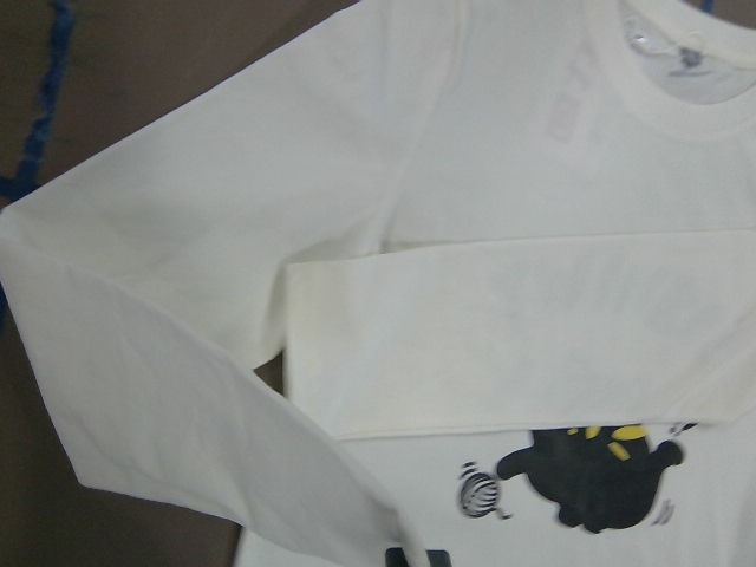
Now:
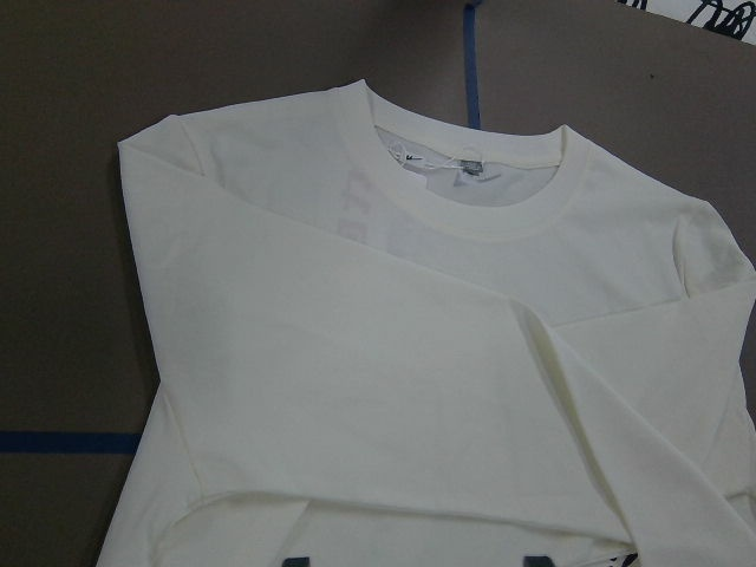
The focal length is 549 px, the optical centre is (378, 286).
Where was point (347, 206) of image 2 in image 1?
[570, 79]
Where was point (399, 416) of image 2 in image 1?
[564, 279]
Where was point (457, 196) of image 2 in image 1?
[668, 87]
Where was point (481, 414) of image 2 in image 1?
[626, 290]
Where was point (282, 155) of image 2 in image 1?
[526, 13]
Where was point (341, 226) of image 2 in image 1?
[561, 99]
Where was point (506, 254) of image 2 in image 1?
[691, 154]
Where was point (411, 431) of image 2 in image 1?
[570, 293]
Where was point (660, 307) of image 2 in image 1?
out of view
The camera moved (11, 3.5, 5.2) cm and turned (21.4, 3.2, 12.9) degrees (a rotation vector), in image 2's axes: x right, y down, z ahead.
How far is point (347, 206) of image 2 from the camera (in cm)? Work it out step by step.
Match in image 1: (570, 79)
Lens distortion: small
With the camera's turn undone = (570, 79) rotated by (-21.4, -3.2, -12.9) degrees = (499, 263)
Disparity in x = 499 − 347 = 152 px
Pixels from centre = 499 − 378 = 121 px
Depth = (focal length × move right − pixels from centre × move ahead) ÷ disparity = (549 × 11 − 121 × 5.2) ÷ 152 = (6039 − 629.2) ÷ 152 = 5409.8 ÷ 152 = 35.6 cm
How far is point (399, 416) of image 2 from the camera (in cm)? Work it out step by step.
Match in image 1: (564, 279)
Lens distortion: small
With the camera's turn undone = (564, 279) rotated by (-21.4, -3.2, -12.9) degrees = (556, 448)
Disparity in x = 556 − 399 = 157 px
Pixels from centre = 556 − 378 = 178 px
Depth = (focal length × move right − pixels from centre × move ahead) ÷ disparity = (549 × 11 − 178 × 5.2) ÷ 157 = (6039 − 925.6) ÷ 157 = 5113.4 ÷ 157 = 32.6 cm
